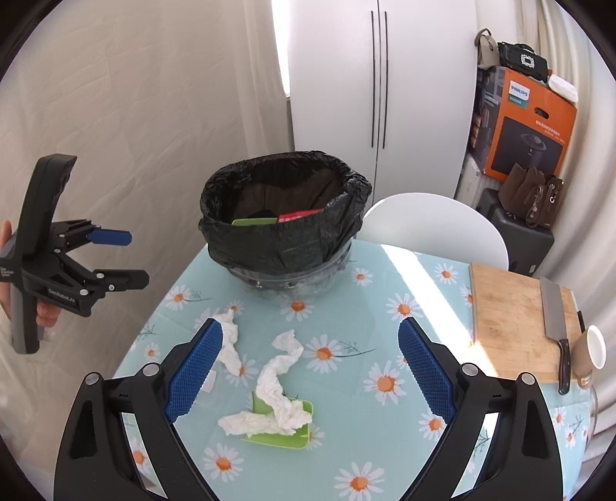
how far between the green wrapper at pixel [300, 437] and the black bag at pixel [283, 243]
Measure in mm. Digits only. 240
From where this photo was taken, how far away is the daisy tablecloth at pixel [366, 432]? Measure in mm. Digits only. 247
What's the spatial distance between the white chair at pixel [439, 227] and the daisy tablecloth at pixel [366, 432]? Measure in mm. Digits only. 451
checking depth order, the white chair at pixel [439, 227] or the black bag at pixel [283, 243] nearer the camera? black bag
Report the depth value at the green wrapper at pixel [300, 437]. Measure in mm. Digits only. 224
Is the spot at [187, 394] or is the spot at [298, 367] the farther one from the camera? spot at [298, 367]
